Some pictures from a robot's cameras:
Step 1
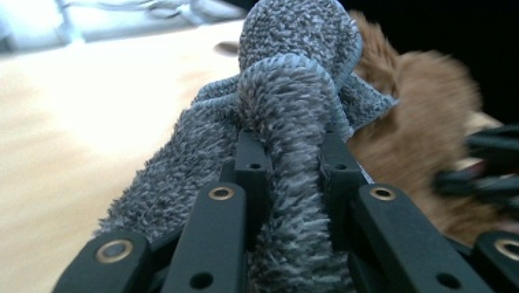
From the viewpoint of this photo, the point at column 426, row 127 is 215 millimetres away.
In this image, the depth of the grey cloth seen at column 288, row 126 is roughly 97 millimetres.
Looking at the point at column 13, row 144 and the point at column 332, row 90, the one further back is the point at column 13, row 144.
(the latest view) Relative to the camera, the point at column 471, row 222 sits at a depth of 215 millimetres.
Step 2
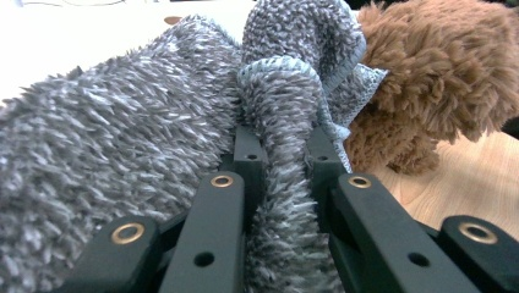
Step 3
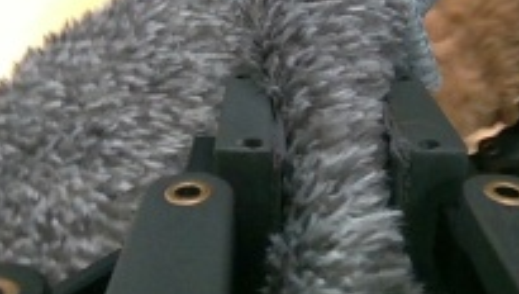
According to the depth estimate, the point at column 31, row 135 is 105 millimetres from the camera.
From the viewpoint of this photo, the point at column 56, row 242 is 98 millimetres away.
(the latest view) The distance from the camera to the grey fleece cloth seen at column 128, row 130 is 106 millimetres.
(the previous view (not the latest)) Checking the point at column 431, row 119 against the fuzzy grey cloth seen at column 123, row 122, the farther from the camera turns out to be the point at column 431, row 119.
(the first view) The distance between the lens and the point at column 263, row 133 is 101 millimetres.
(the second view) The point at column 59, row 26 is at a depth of 340 millimetres.
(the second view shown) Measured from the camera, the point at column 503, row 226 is 244 millimetres away.
